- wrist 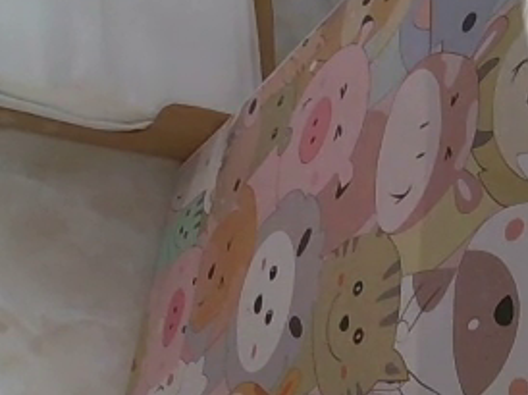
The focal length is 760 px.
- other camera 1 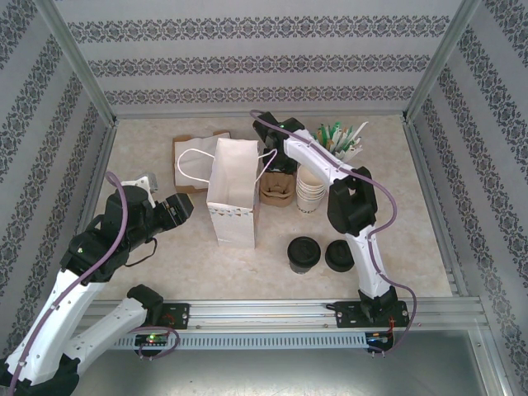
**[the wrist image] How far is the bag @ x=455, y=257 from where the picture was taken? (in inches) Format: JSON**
{"answer_in": 7.1}

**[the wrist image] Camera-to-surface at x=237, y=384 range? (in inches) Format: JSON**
{"answer_in": 10.2}

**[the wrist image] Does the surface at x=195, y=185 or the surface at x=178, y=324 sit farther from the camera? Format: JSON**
{"answer": "surface at x=195, y=185"}

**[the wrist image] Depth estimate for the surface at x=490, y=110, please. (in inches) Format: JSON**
{"answer_in": 7.5}

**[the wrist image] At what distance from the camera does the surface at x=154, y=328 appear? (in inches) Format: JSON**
{"answer_in": 14.2}

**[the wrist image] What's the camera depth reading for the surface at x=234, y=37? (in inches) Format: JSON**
{"answer_in": 16.5}

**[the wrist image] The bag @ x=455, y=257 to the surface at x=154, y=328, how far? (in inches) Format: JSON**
{"answer_in": 8.3}

